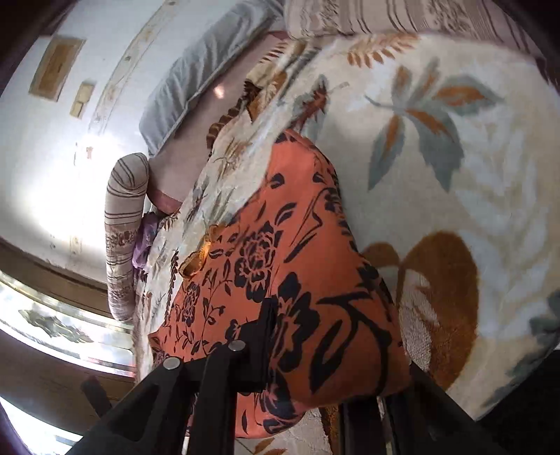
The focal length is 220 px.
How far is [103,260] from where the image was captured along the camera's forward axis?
1.040 metres

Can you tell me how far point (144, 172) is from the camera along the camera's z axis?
56.4 cm

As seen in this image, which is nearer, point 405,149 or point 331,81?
point 405,149

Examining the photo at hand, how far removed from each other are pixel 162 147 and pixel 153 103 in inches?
5.56

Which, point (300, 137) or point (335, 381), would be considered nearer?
point (335, 381)

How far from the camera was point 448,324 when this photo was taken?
0.085 meters

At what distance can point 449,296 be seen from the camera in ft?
0.294

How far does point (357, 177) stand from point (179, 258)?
458 mm

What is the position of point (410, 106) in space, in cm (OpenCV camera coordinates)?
(11.3, -12.5, 13.7)

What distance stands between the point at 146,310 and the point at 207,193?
1.599 feet

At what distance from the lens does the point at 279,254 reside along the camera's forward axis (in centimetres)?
16.7

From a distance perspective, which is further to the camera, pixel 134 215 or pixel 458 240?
pixel 134 215

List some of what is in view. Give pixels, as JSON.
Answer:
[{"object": "window", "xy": [63, 325]}]

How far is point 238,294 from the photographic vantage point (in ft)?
0.655

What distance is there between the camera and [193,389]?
0.065m

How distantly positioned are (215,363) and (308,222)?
0.106 metres

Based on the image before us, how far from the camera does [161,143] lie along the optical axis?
1.613 ft

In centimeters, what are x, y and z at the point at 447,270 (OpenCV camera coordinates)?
(9.2, 1.3, 9.5)
